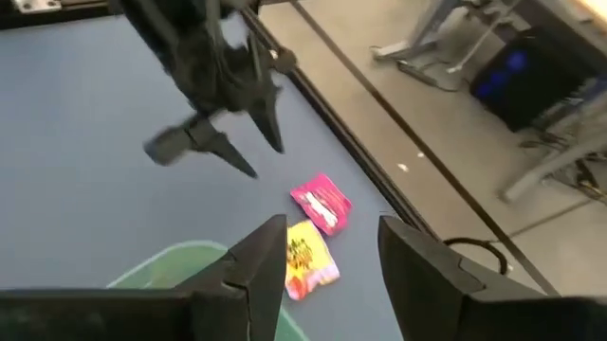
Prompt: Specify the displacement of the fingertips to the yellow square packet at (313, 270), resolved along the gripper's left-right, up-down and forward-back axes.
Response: 0.1in left, then 7.8in down, then 8.8in forward

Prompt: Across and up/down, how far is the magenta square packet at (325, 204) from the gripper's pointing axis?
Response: 0.7in right, then 5.7in down

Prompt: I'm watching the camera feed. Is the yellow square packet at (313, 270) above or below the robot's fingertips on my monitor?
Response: below

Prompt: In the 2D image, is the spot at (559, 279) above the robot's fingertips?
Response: no

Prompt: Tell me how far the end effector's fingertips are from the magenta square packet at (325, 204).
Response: 13.3in

